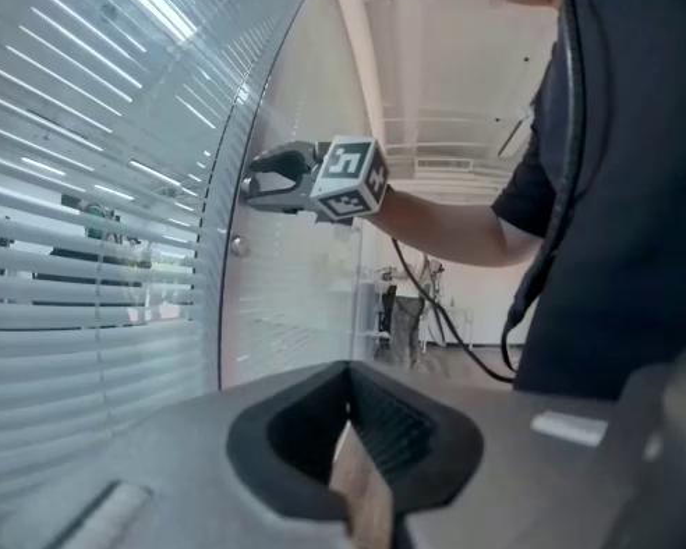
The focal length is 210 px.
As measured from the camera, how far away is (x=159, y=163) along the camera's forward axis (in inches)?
7.17

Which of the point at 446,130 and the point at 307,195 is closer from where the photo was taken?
the point at 307,195

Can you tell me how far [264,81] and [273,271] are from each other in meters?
0.413

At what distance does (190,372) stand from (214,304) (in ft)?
0.359

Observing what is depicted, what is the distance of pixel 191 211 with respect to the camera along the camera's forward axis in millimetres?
242

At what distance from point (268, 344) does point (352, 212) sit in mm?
355

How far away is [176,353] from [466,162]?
409.8 centimetres

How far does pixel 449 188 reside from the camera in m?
3.138

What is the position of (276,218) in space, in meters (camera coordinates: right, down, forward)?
(-0.147, -0.125, 0.444)

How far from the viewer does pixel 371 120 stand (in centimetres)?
155.5

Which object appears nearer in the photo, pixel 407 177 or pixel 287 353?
pixel 287 353

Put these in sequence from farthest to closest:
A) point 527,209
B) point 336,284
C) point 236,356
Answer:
point 336,284 → point 236,356 → point 527,209

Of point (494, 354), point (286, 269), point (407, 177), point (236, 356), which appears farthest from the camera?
point (407, 177)

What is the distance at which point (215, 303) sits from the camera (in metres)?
0.299

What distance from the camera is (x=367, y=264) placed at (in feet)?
5.477

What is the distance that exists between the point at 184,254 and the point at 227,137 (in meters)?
0.203

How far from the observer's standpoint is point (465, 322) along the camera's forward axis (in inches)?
121.75

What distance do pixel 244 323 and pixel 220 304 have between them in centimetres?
7.3

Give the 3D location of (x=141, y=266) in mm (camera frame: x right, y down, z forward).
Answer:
(-228, -5, 183)

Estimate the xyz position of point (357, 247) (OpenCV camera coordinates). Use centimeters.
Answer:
(9.2, -17.0, 130.3)

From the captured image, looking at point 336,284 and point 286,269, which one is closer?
point 286,269

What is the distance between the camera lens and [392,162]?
331.0cm

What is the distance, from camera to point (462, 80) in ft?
5.519
